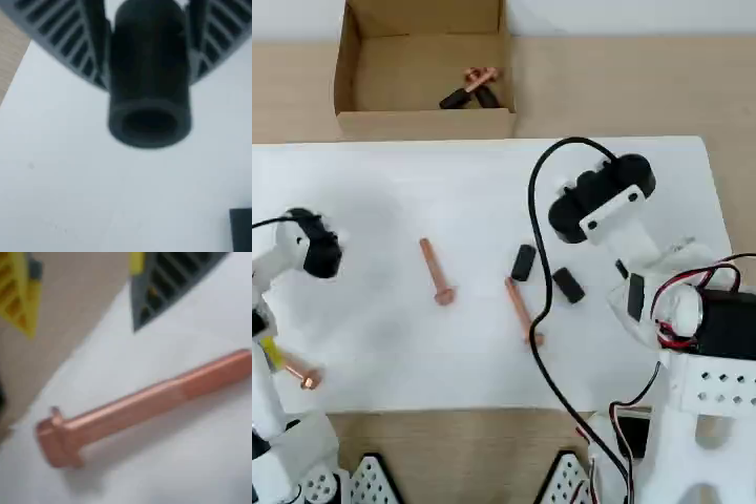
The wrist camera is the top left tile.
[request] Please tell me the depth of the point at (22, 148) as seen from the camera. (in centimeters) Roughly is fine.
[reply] Around 24 centimeters.
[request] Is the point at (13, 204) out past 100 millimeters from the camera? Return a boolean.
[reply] True
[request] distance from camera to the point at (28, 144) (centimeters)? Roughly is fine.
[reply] Looks like 24 centimeters.
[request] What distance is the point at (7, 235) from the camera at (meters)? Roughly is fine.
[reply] Close to 0.24 meters.
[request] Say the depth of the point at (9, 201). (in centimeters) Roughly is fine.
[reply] Maybe 24 centimeters.
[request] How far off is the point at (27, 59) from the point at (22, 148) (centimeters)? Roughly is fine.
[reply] Somewhere around 9 centimeters.
